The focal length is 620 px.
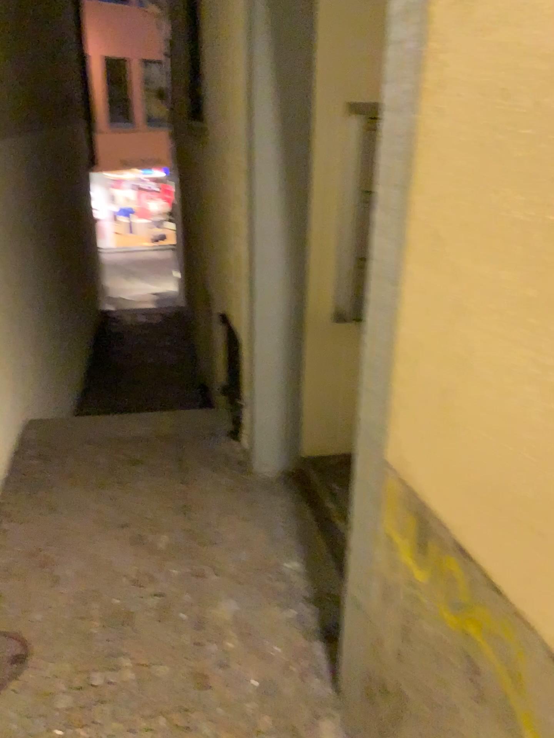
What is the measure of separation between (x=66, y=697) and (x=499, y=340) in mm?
1947

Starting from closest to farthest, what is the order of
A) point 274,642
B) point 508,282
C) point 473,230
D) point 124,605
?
point 508,282
point 473,230
point 274,642
point 124,605

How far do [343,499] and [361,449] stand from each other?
4.72 feet

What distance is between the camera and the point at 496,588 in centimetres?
98

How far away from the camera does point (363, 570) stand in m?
1.62

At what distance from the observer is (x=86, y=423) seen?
3895 mm

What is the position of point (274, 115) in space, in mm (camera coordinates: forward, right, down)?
(2703, -8, -1080)

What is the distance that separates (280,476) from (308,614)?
101cm

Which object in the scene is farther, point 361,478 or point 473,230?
point 361,478

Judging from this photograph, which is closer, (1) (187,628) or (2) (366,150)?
(1) (187,628)

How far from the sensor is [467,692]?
1.10m

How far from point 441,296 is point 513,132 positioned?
32 cm

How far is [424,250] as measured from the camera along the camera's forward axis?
45.9 inches

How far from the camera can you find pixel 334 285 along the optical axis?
299 centimetres

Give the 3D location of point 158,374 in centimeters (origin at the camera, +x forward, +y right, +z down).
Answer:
(455, -87, 10)

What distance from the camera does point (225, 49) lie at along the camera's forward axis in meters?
3.03

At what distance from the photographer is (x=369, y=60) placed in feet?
8.72

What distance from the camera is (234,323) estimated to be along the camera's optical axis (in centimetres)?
339

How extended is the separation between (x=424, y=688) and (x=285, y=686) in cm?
99

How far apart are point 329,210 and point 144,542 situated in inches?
69.2

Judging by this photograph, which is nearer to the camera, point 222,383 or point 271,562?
point 271,562

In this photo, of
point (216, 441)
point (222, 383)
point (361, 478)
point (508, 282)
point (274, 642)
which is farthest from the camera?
point (222, 383)

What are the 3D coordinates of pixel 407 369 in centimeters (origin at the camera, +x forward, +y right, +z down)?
(128, 27, 2)
